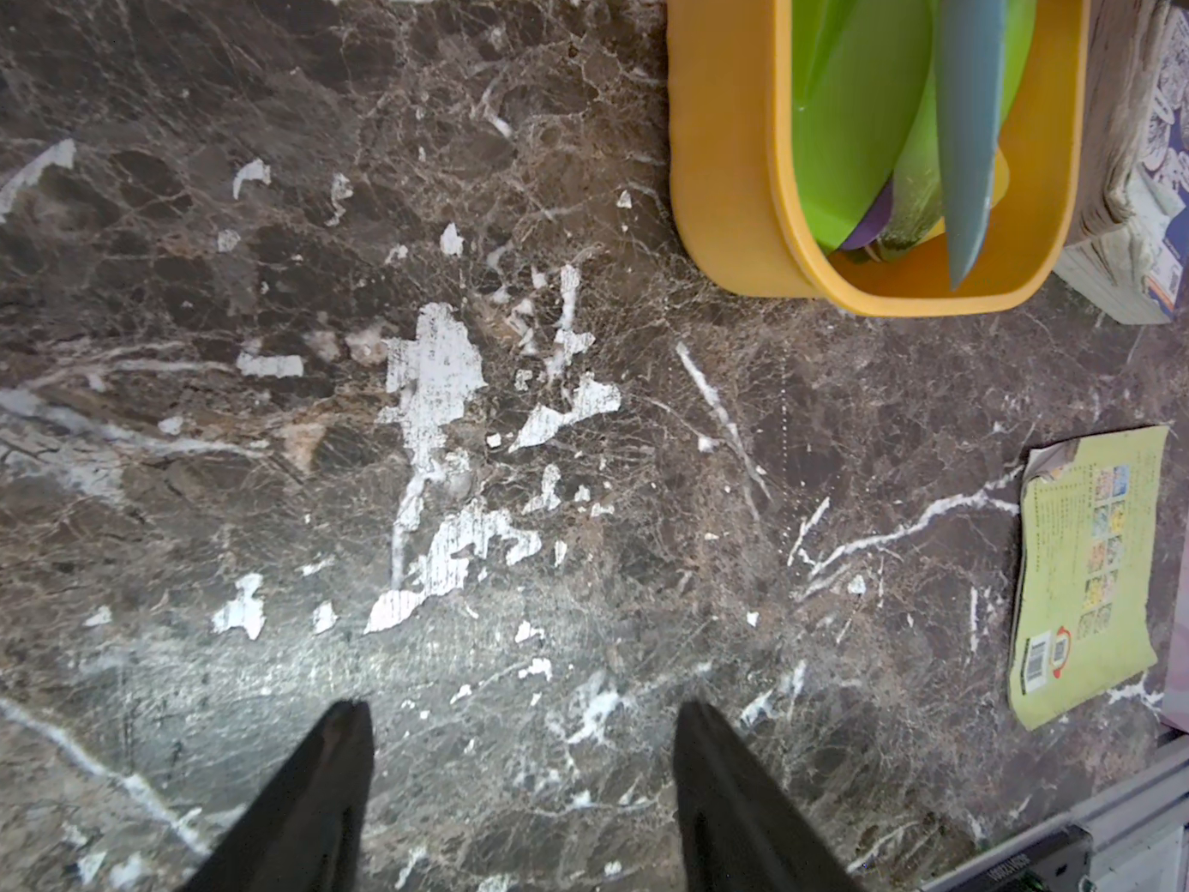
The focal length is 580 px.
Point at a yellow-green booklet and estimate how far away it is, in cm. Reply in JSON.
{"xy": [1091, 573], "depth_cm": 39.6}
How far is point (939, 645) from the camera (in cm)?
33.2
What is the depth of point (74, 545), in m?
0.156
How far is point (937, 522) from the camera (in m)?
0.321
